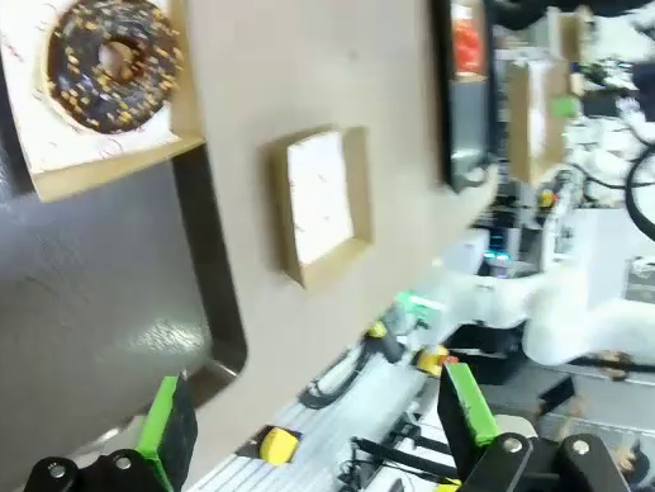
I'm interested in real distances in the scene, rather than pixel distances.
Distance (the point at x=176, y=415, the point at x=256, y=83) - 33.0cm
camera-to-point at x=545, y=302 distance - 89.2cm
range the point at x=545, y=302 to the point at x=423, y=306 - 27.4cm
nearer to lens (the point at x=437, y=322 / the point at x=174, y=161) - the point at x=174, y=161
depth to the point at x=176, y=415 - 11.7cm
deeper of the point at x=521, y=216 and the point at x=256, y=83 - the point at x=521, y=216
